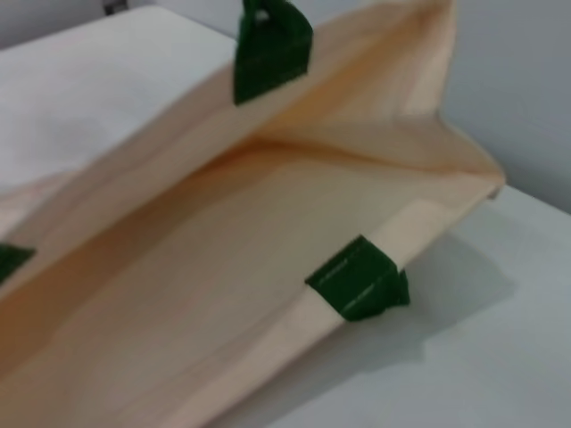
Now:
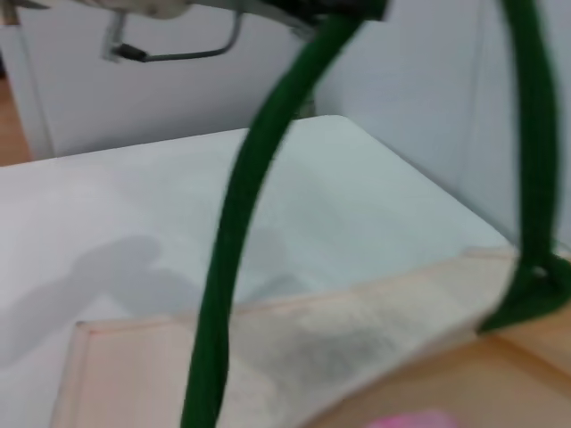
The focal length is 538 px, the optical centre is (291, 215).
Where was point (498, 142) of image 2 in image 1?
out of view
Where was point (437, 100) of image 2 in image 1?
out of view
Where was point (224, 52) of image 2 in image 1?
out of view
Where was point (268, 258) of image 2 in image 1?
[79, 141]
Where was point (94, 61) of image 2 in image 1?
out of view
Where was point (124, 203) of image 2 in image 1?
out of view
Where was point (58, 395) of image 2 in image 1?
out of view
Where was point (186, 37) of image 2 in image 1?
out of view
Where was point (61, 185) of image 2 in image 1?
out of view
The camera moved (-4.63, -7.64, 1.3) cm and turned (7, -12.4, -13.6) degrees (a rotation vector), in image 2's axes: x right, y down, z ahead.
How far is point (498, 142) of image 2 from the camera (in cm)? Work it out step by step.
Same point in image 1: out of view, so can't triangulate
Estimated depth ≈ 54.2 cm
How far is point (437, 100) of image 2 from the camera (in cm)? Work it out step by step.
Same point in image 1: out of view, so can't triangulate
Estimated depth ≈ 62.0 cm
